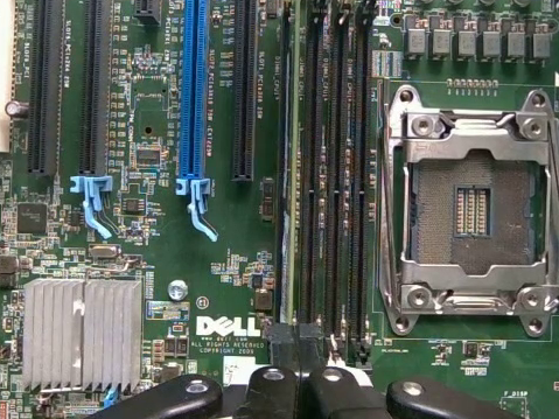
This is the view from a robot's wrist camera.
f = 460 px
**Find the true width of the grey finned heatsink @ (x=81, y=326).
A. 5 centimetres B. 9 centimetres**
A. 5 centimetres

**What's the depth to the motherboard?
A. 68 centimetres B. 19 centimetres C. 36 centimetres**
B. 19 centimetres

